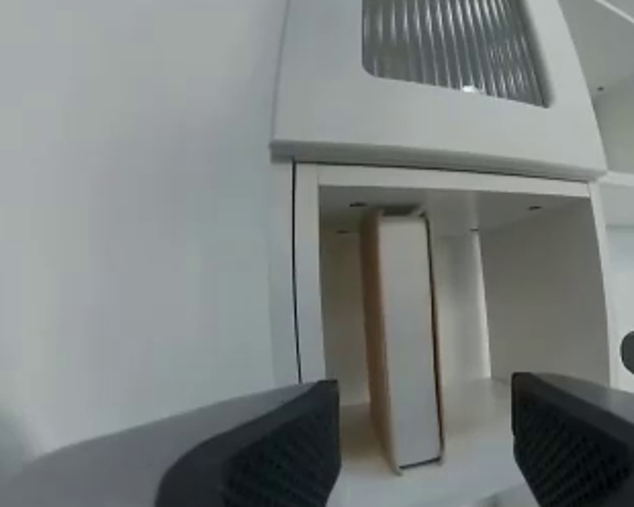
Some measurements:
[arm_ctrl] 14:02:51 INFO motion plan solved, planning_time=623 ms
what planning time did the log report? The log reported a planning time of 623 ms.
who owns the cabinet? Can't tell who owns it from a photo.
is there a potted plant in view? No, no plant visible.
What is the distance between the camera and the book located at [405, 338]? 9.2 inches.
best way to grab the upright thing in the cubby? Close the jaws on its two broad sides and pull it straight out, keeping clear of the cubby walls.
